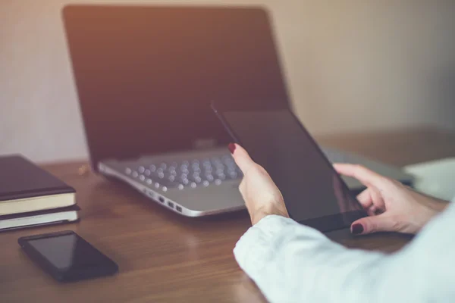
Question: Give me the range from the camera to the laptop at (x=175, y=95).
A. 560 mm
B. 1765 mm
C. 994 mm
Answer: C. 994 mm

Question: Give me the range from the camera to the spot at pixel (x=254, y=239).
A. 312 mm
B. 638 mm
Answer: B. 638 mm

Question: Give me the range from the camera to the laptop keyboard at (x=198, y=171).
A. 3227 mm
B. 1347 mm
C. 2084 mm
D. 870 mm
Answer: D. 870 mm

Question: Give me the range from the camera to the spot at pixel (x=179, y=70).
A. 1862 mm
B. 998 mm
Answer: B. 998 mm

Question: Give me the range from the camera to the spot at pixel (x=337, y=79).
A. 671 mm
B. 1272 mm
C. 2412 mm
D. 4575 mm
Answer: B. 1272 mm

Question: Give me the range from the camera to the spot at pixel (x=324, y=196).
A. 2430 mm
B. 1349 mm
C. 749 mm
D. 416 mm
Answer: C. 749 mm

